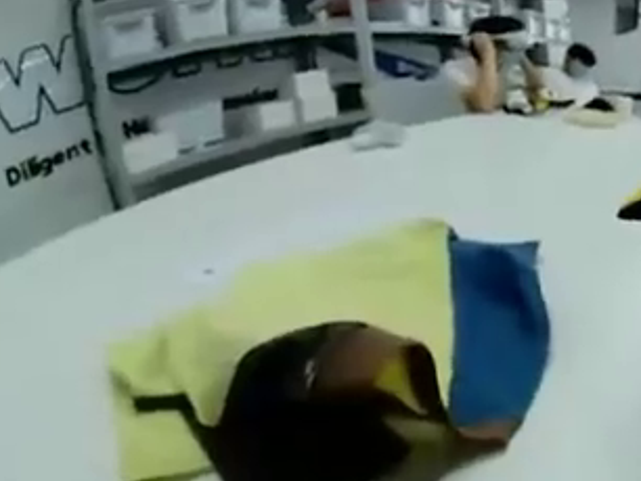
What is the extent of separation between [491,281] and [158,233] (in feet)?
1.72

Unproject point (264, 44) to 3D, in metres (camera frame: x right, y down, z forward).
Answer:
(-0.377, -1.325, 2.771)

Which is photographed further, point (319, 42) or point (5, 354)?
point (319, 42)

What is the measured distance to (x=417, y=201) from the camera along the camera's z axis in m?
0.59

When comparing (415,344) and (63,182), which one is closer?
(415,344)

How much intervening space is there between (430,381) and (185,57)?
107.99 inches

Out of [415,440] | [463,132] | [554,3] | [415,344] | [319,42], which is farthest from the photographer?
[554,3]

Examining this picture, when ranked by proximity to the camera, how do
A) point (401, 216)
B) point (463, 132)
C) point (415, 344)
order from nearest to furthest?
1. point (415, 344)
2. point (401, 216)
3. point (463, 132)

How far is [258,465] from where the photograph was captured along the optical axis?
0.662ft

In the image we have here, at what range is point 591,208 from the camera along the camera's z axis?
488mm

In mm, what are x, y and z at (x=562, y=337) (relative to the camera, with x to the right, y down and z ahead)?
(161, 59, 261)

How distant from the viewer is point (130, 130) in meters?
2.41

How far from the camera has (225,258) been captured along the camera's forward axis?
1.655ft

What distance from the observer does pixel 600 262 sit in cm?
35.1

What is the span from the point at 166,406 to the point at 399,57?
11.830 feet

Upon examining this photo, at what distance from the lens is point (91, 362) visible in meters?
0.34

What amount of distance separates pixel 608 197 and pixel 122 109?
250.1 centimetres

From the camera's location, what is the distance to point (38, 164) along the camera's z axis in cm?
212.8

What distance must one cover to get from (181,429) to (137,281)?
0.980 feet

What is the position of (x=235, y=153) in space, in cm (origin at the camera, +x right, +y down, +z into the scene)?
(-52.3, -55.1, 270.8)

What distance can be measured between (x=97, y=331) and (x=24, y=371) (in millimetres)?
87

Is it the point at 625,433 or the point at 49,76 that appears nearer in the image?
the point at 625,433

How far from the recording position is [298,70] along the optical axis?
2.96 metres
